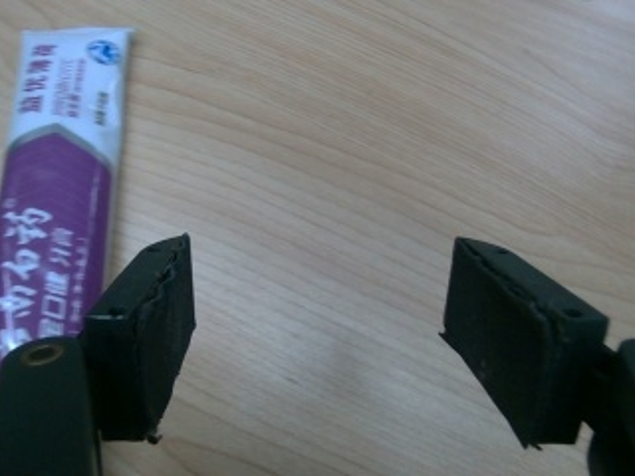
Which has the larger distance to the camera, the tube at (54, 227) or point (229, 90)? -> point (229, 90)
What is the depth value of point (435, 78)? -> 20.6 cm
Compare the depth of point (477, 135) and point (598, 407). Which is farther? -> point (477, 135)
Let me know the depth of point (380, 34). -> 21.2 cm
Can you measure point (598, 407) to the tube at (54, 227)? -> 14.2 cm
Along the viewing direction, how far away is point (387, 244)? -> 16.9 cm
